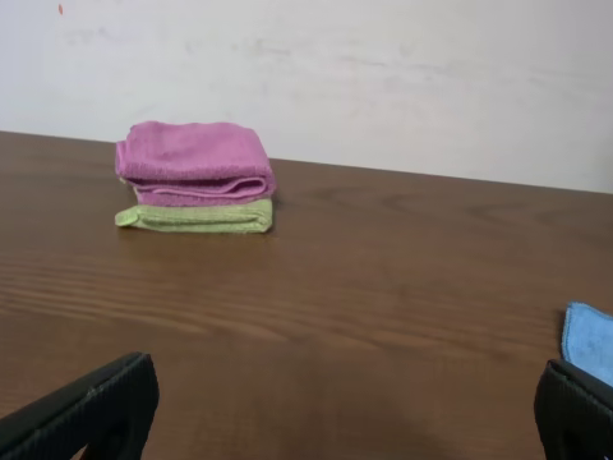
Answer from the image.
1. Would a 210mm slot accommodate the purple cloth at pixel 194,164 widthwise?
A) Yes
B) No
A) Yes
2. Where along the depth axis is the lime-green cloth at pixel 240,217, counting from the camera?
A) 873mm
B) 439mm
B) 439mm
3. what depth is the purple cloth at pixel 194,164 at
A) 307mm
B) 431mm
B) 431mm
